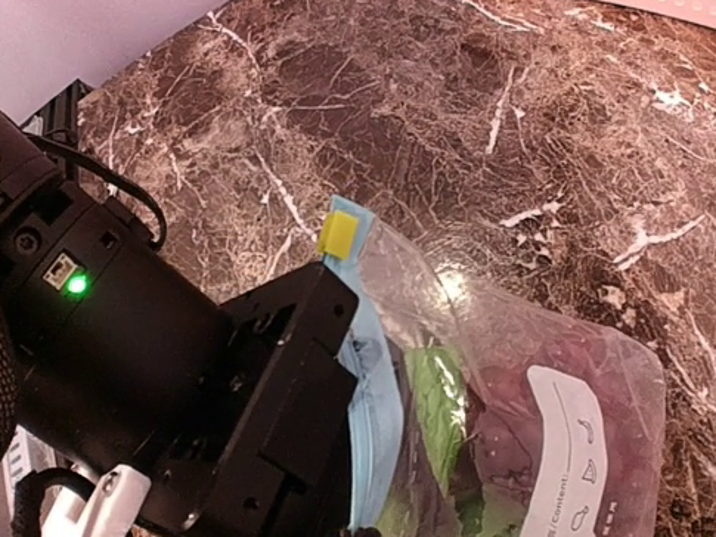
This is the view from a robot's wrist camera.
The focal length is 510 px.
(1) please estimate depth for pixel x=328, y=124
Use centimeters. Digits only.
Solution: 37.3
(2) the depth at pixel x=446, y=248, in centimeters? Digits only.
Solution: 29.9
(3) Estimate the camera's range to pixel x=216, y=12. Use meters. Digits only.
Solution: 0.511
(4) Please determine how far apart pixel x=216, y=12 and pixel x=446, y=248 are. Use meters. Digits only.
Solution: 0.411
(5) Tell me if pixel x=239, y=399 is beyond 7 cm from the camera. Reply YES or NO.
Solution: YES
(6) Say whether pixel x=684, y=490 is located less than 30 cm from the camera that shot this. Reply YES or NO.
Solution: YES
